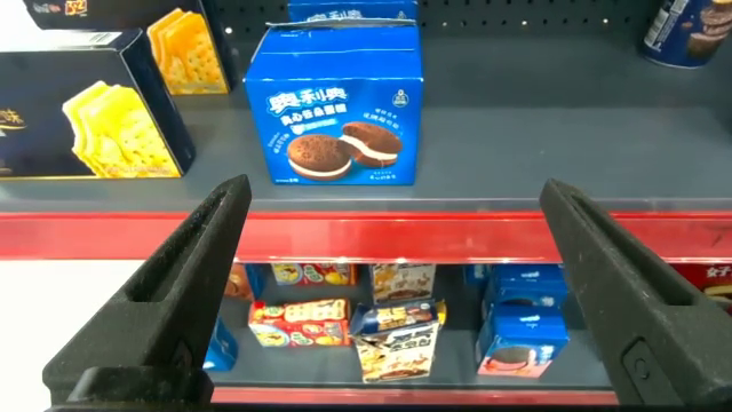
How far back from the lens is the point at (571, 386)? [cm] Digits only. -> 55.1
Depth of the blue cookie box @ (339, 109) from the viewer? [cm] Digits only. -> 21.5
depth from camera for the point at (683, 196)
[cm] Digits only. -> 25.6
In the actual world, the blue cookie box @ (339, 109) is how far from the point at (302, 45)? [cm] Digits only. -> 5.1
